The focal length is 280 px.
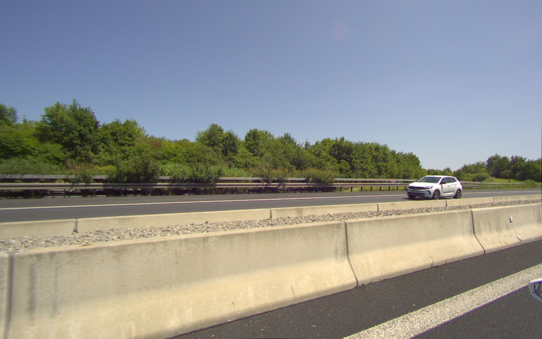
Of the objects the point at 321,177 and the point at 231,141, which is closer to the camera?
the point at 321,177

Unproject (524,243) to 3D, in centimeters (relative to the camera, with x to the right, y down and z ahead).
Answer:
(548, 152, 607)

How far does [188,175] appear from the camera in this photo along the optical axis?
18.0 m

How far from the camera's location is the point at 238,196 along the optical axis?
635 inches

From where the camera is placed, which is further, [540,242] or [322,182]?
[322,182]

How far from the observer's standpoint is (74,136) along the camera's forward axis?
3499cm

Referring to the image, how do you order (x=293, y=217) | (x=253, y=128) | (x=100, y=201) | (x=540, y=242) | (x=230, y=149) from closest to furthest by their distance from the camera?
1. (x=293, y=217)
2. (x=540, y=242)
3. (x=100, y=201)
4. (x=230, y=149)
5. (x=253, y=128)

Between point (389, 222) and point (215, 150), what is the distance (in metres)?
45.0

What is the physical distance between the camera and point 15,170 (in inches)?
550

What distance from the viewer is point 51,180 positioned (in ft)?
48.5

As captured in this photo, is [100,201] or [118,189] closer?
[100,201]

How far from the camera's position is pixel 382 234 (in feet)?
14.0

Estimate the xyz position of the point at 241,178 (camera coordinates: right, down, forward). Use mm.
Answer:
(-2321, 501, 20668)

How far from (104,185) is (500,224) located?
17246 millimetres

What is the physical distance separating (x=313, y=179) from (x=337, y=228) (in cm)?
1962

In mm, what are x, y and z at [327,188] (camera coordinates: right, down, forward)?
(4731, 1455, 24407)

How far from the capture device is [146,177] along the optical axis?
1672cm

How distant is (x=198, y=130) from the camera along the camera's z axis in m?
60.4

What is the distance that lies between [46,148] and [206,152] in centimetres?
2023

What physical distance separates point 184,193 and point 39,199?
6.68 m

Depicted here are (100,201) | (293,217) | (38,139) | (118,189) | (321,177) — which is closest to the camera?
(293,217)

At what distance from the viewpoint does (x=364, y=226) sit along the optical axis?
411 centimetres

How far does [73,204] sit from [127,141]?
105ft
